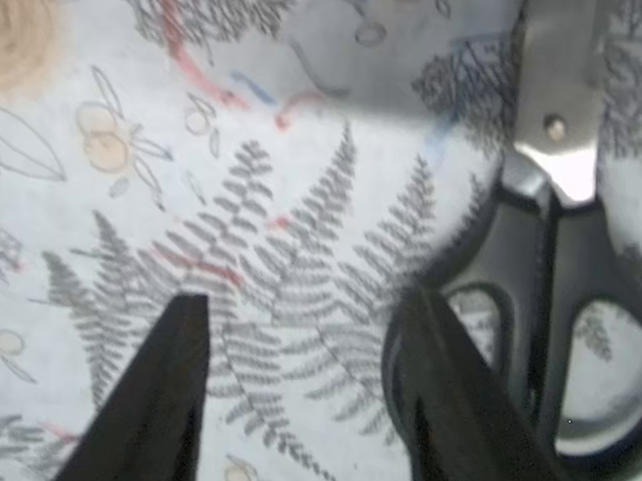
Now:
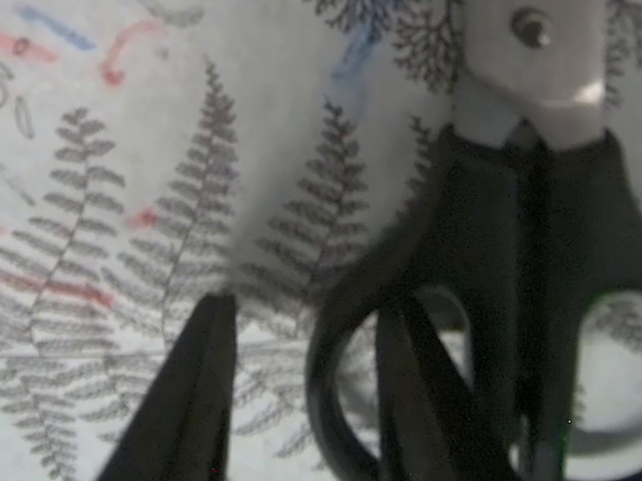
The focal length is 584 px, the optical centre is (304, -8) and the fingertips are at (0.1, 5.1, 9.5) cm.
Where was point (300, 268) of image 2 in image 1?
[380, 270]
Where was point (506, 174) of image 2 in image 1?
[530, 217]
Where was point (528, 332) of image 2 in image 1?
[538, 327]
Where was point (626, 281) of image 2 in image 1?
[604, 293]
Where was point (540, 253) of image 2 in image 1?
[549, 272]
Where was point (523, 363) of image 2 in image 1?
[533, 351]
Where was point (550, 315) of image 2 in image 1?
[553, 315]
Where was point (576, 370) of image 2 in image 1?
[568, 359]
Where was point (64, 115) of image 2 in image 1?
[243, 145]
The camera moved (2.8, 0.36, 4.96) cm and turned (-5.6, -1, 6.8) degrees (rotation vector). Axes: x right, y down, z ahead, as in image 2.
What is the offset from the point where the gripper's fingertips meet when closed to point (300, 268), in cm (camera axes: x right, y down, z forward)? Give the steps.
Match in image 1: (380, 270)
Lens distortion: small
Corrected for the turn = (380, 270) rotated by (5.6, 1, -6.8) degrees = (415, 193)
Disparity in x = 415 - 300 = 115 px
Pixels from centre = 415 - 304 = 111 px
Depth = (focal length * move right - pixels from centre * move ahead) / disparity = (584 * 2.8 - 111 * 4.96) / 115 = (1635.2 - 550.56) / 115 = 1084.64 / 115 = 9.4 cm
Right of the camera ~ -0.1 cm
Down from the camera ~ 4.2 cm
Offset = (right, down, depth) - fingertips = (-0.1, 4.2, 9.4) - (0.1, 5.1, 9.5) = (-0.2, -0.9, -0.1) cm
Between the fingers? yes
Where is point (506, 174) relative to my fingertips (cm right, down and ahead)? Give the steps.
Match in image 1: (530, 217)
Lens distortion: small
Corrected for the turn = (530, 217) rotated by (5.6, 1, -6.8) degrees = (556, 127)
Disparity in x = 556 - 506 = 50 px
Pixels from centre = 556 - 304 = 252 px
Depth = (focal length * move right - pixels from centre * move ahead) / disparity = (584 * 2.8 - 252 * 4.96) / 50 = (1635.2 - 1249.92) / 50 = 385.28 / 50 = 7.7 cm
Right of the camera = (x - centre x) * depth / focal length = (506 - 304) * 7.7 / 584 = 2.7 cm
Down from the camera = (y - centre y) * depth / focal length = (174 - (-8)) * 7.7 / 584 = 2.4 cm
Offset = (right, down, depth) - fingertips = (2.7, 2.4, 7.7) - (0.1, 5.1, 9.5) = (2.6, -2.7, -1.8) cm
Between the fingers? no
